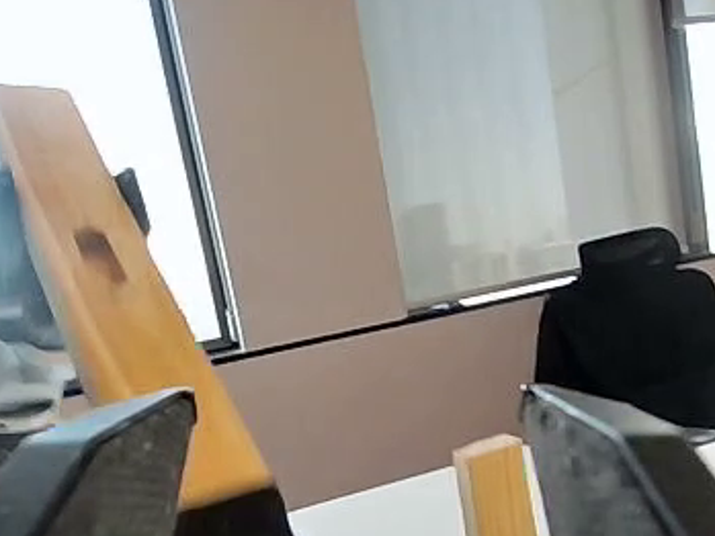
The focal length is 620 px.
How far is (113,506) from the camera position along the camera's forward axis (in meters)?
0.073

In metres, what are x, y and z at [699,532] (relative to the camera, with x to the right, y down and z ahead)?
(0.034, 0.026, 0.057)

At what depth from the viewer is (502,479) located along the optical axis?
0.269 metres

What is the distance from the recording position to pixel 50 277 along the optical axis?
0.693 ft

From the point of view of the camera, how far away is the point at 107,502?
7.3cm

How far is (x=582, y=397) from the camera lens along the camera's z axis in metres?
0.087

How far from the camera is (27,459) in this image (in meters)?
0.071

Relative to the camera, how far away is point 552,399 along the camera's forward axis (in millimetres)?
87

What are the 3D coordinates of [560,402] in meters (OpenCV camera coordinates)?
(0.029, 0.019, 0.086)

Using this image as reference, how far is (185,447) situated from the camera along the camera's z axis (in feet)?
0.325

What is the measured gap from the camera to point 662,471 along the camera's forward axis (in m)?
0.064
